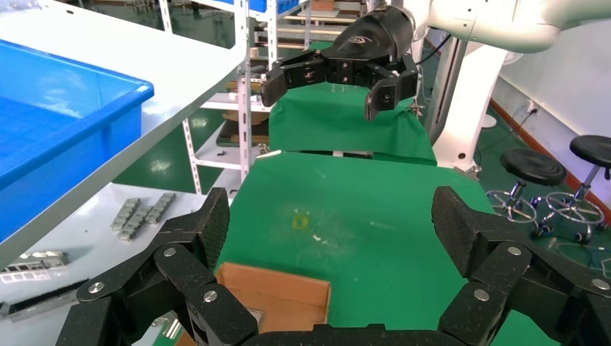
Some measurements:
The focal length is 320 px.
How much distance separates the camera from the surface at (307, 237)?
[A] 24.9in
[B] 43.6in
A

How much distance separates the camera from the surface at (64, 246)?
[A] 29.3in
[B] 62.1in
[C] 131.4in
A

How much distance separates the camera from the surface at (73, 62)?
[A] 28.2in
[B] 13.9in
B

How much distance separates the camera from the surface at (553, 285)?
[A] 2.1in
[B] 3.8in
B

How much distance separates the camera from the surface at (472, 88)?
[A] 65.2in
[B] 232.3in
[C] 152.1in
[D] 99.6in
A

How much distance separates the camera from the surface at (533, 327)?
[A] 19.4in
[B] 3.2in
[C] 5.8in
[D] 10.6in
A

